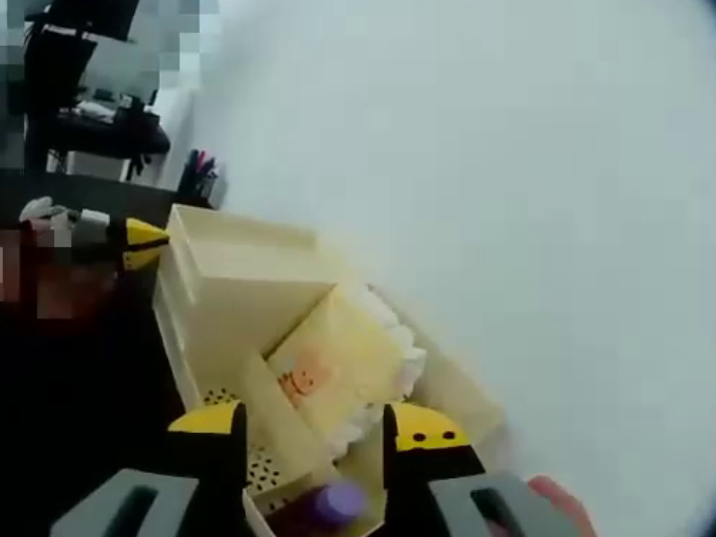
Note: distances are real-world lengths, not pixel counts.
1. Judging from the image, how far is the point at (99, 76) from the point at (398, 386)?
roughly 284.2 cm
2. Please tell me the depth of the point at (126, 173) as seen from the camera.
184.6 cm, roughly.
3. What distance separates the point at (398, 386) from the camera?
About 24.9 cm from the camera.
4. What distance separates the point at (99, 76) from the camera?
Around 134.4 cm.
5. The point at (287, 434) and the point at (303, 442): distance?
Around 1.9 cm.
